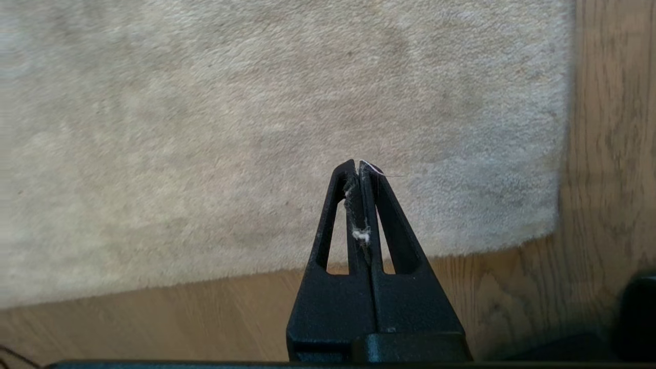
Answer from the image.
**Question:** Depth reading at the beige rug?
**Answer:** Close to 0.442m.

